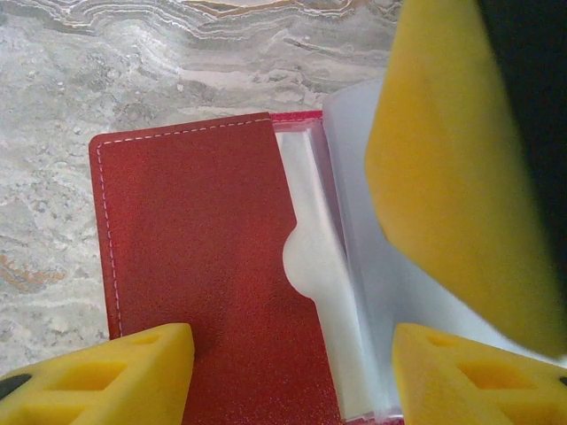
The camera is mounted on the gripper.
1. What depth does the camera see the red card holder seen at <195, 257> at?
Approximately 4.0 inches
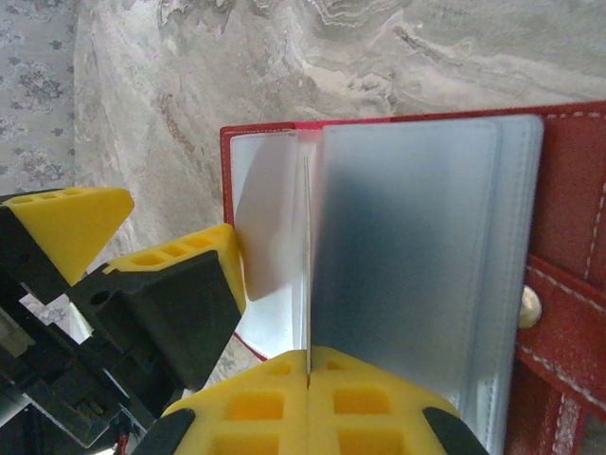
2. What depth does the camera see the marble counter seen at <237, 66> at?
Approximately 7.1 inches
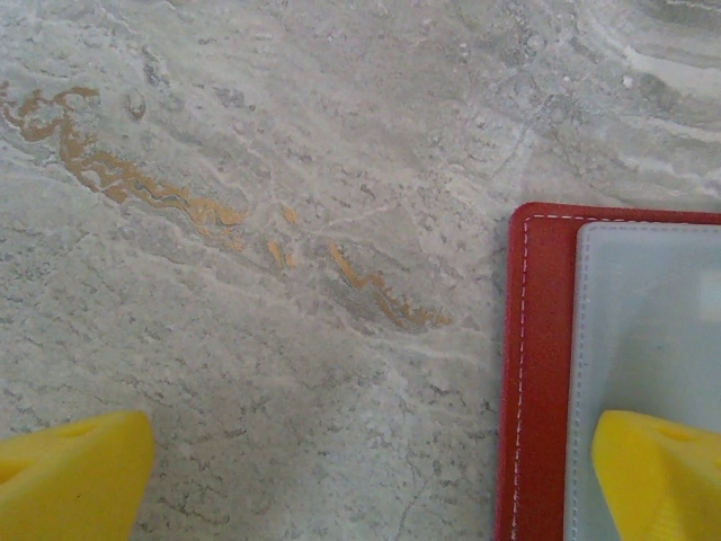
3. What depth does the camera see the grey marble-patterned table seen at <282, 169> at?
Approximately 4.2 inches
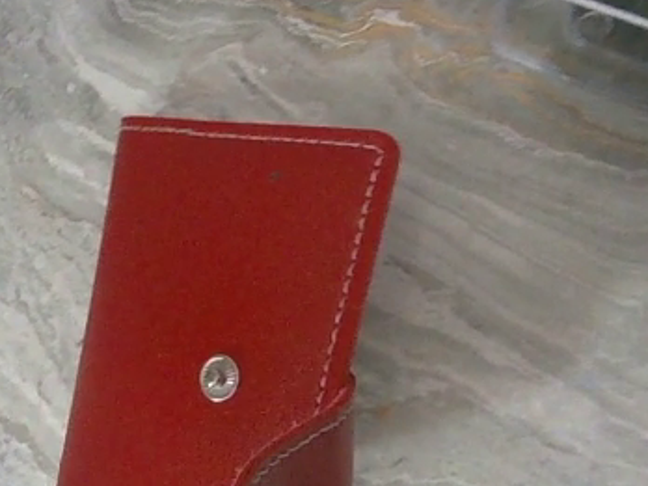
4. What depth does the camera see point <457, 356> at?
Approximately 6.6 inches
